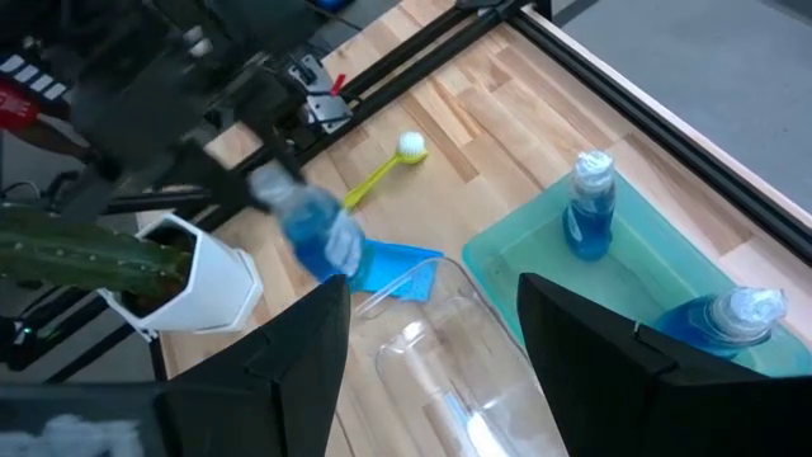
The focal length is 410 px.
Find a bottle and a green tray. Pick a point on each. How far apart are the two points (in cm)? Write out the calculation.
Bottle: pixel (590, 208), depth ~ 37.0 cm
Green tray: pixel (652, 273), depth ~ 44.0 cm
Offset across the image ~ 12.0 cm
Depth offset = 44.0 - 37.0 = 7.0 cm
Distance = sqrt(offset across the image**2 + depth offset**2) = sqrt(12.0**2 + 7.0**2) = 13.9 cm
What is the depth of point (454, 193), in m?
0.560
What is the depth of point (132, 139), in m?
0.189
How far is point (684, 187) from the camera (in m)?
0.464
